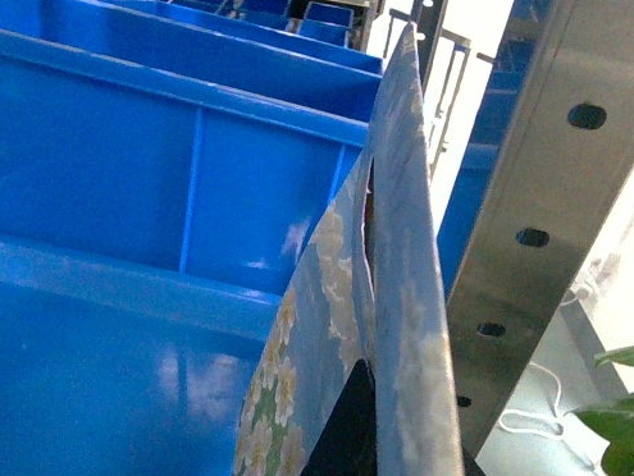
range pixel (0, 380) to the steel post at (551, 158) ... 13 inches
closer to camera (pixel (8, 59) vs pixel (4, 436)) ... pixel (4, 436)
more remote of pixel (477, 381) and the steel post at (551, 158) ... pixel (477, 381)
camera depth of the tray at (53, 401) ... 12 inches
